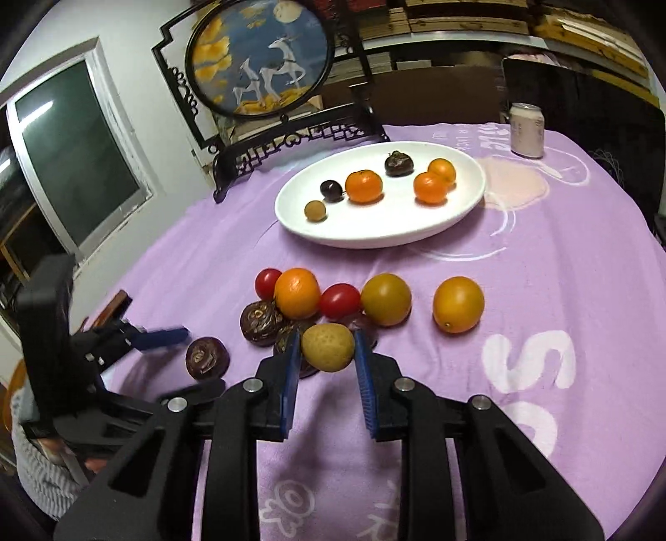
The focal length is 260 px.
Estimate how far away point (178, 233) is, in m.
0.453
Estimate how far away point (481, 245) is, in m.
0.207
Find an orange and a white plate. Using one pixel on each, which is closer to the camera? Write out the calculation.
Orange: pixel (296, 288), depth ≈ 18.8 cm
White plate: pixel (396, 220), depth ≈ 25.7 cm
Comparison: 18.8 < 25.7
Answer: orange
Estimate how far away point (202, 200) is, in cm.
56.3
